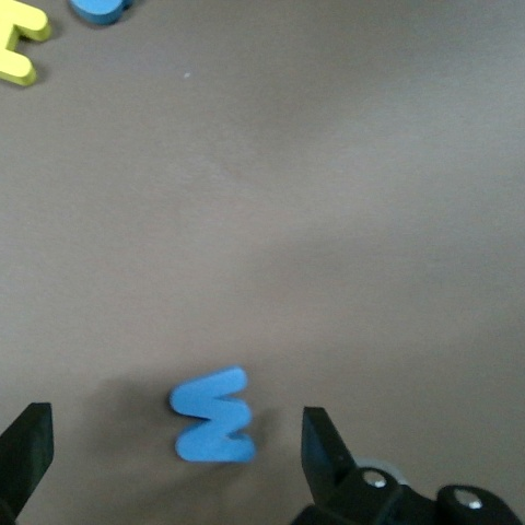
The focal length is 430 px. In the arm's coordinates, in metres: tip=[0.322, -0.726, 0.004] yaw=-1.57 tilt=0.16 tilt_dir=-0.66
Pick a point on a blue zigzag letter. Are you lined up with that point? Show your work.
Blue zigzag letter: at (214, 440)
Spot straight below the gripper: (176, 416)
Error right in the image ≈ 0.015 m
Error up in the image ≈ -0.008 m
Image right, in the arm's axes = (cos(yaw), sin(yaw)) = (cos(-1.57), sin(-1.57)) = (0.001, -1.000)
Image up, in the arm's axes = (-sin(yaw), cos(yaw)) = (1.000, 0.001)
Move = error right · image right + error up · image up = 0.015 · (0.001, -1.000) + (-0.008) · (1.000, 0.001) = (-0.008, -0.015) m
Target = tip + move = (0.322, -0.726) + (-0.008, -0.015) = (0.314, -0.741) m
Distance to move = √((-0.008)² + (-0.015)²) = 0.017 m
Lined up (within 0.02 m)? 0.017 < 0.02, so yes
